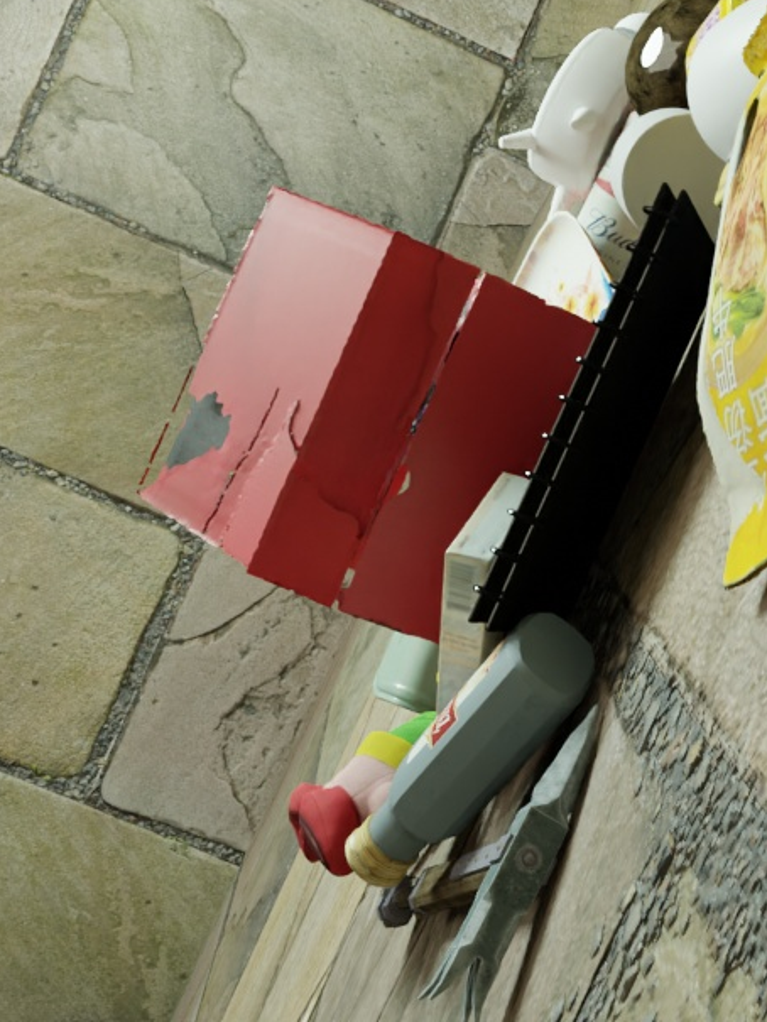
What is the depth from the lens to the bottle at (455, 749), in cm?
77.1
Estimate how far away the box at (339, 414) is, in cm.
90.6
